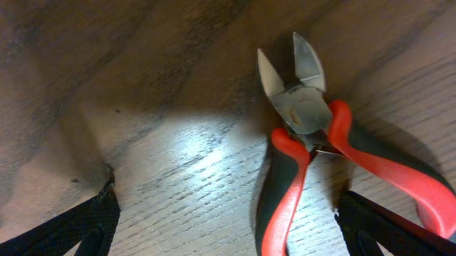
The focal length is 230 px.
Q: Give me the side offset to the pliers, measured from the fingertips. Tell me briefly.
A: About 1.2 inches to the right, I think.
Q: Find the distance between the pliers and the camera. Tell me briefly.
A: Around 2.7 inches.
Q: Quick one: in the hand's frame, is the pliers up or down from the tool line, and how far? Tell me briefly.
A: 1.7 inches up in the wrist view.
